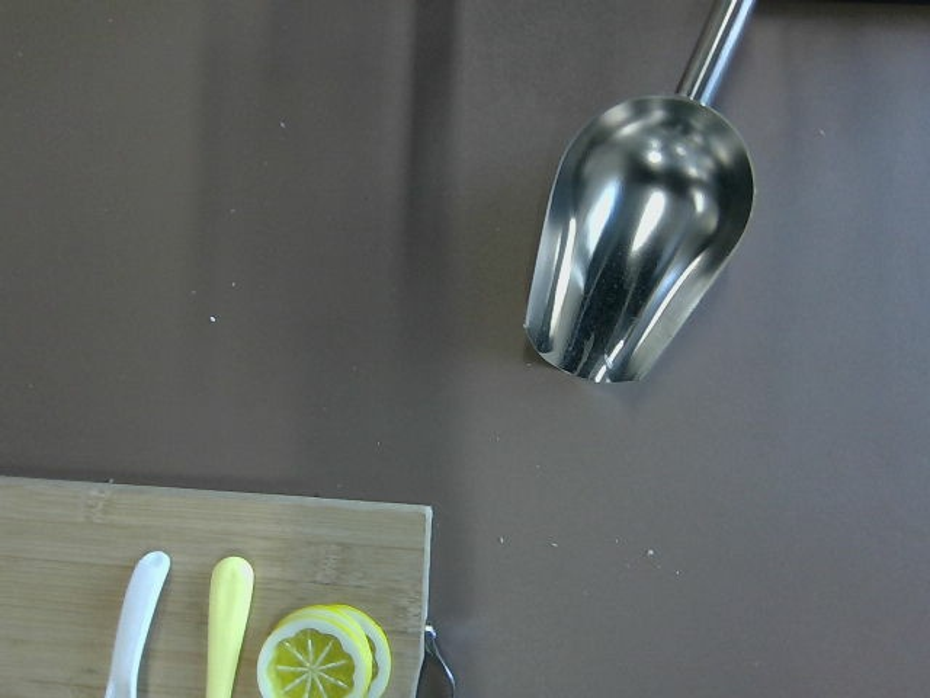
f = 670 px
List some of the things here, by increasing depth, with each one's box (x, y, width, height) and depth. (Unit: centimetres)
1. metal scoop: [525, 0, 229, 382], 34.6 cm
2. lemon slice: [257, 608, 116, 90], 34.8 cm
3. lemon slice: [326, 605, 65, 93], 35.4 cm
4. yellow handle utensil: [205, 557, 49, 141], 35.5 cm
5. white handle utensil: [105, 551, 65, 147], 35.5 cm
6. wooden cutting board: [0, 477, 432, 221], 37.0 cm

